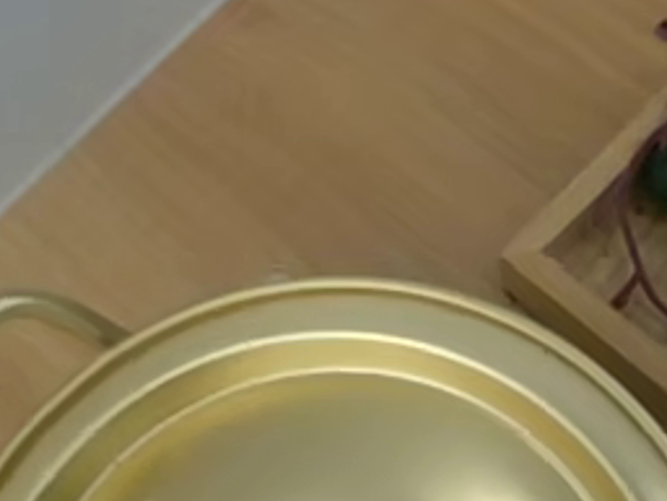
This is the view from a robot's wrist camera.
In camera coordinates, the surface at [247, 476] has a depth of 211 mm.
In the depth comparison of the surface at [278, 460] and the surface at [611, 50], the closer one is the surface at [278, 460].
The range from the camera to the surface at [582, 491] is 190 mm.
Of the pair the surface at [185, 325] and the surface at [600, 473], the one farther out is the surface at [185, 325].
